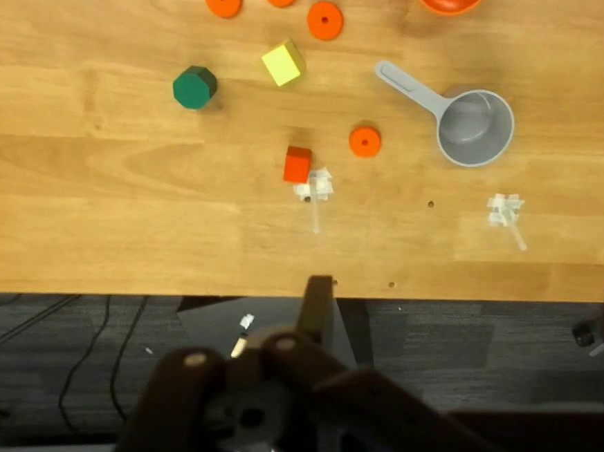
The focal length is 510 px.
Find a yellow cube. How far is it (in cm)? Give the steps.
Position in the image: (282, 64)
Opposite edges: (269, 73), (300, 54)
Apparent size = √((300 - 269)² + (73 - 54)²) = 36 px
True size ≈ 3.8 cm
Depth = focal length × true size / apparent size = 510 × 3.8 / 36 = 53.8 cm
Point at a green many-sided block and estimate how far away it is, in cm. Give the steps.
Position in the image: (194, 86)
Opposite edges: (179, 103), (210, 72)
Apparent size = √((210 - 179)² + (103 - 72)²) = 44 px
True size ≈ 4.8 cm
Depth = focal length × true size / apparent size = 510 × 4.8 / 44 = 55.6 cm
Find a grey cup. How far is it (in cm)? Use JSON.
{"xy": [476, 129], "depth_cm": 60.8}
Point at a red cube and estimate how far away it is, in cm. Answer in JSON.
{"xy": [297, 164], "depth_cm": 58.2}
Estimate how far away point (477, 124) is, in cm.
60.5
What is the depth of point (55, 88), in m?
0.56
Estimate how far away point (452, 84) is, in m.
0.59
